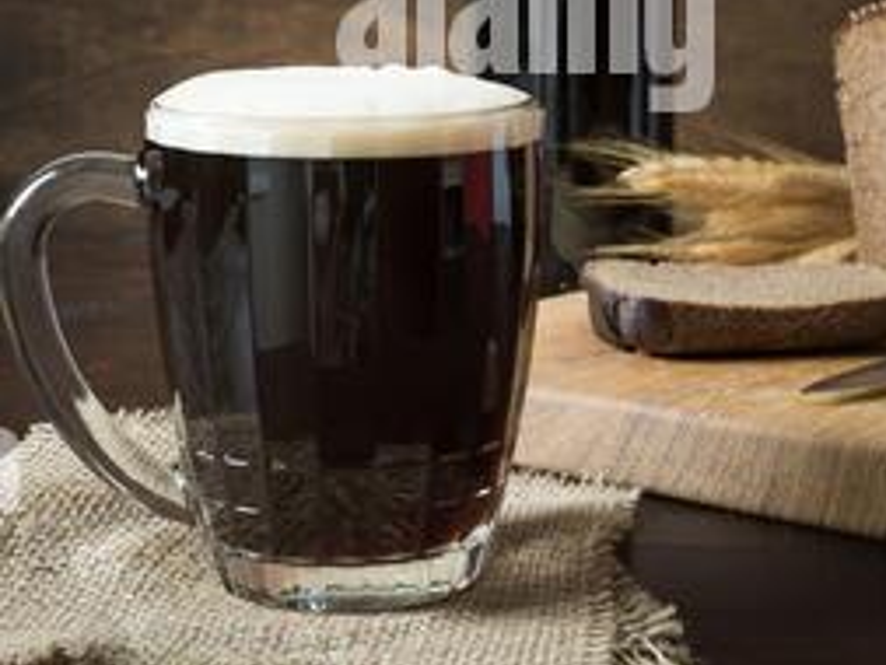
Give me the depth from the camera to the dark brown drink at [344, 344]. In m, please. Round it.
0.97 m

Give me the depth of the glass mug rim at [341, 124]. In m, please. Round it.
0.97 m

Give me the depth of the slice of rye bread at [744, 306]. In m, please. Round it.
1.19 m

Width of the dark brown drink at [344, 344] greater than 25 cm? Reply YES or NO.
NO

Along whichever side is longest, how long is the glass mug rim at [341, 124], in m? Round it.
0.11 m

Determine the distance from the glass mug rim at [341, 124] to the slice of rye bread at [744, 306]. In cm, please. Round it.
26 cm

